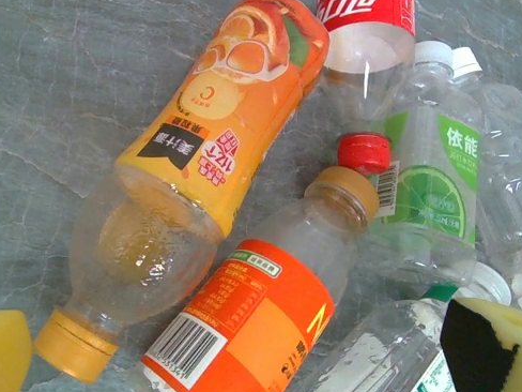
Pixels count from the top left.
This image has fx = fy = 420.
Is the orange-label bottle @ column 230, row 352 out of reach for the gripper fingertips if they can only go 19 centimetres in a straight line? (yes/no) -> No.
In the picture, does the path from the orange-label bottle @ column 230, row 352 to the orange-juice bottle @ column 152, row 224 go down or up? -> up
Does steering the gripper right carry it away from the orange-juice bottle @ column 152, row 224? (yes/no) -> Yes.
